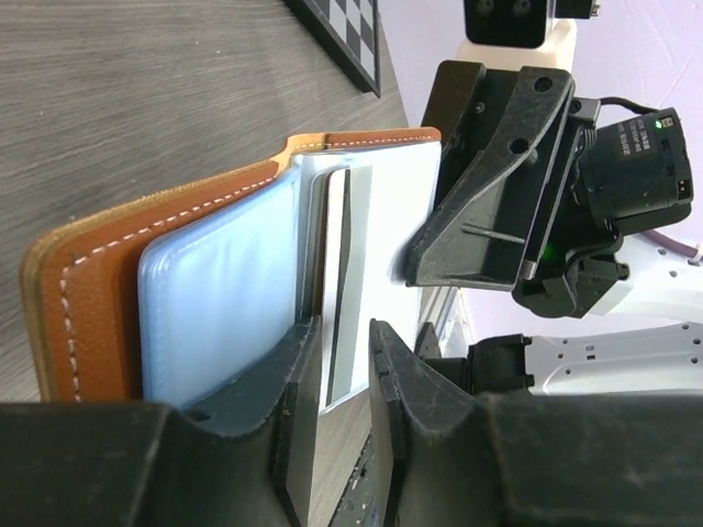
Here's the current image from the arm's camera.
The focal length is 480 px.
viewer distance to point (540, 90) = 0.21 metres
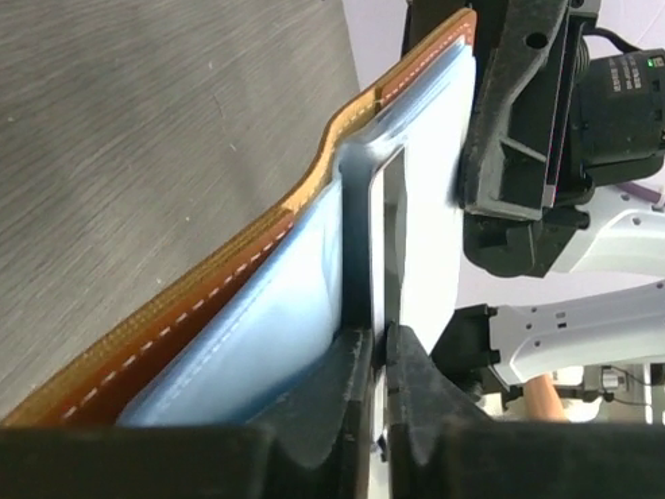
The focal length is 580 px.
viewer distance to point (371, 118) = 0.12 metres
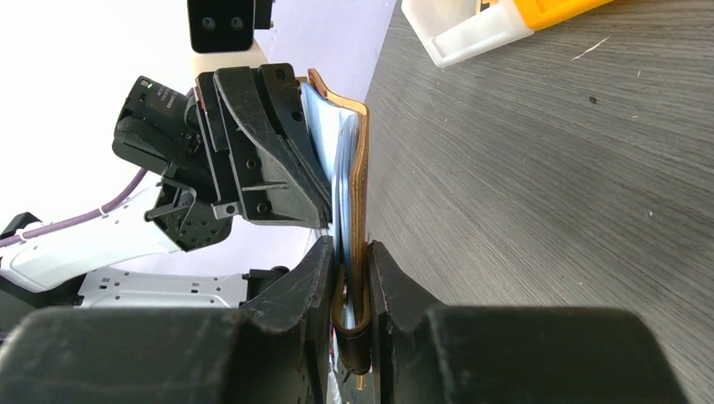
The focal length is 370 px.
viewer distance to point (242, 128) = 0.21 metres
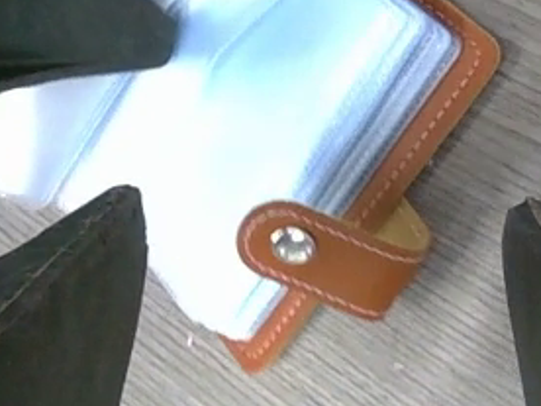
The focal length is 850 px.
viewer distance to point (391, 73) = 0.18 metres
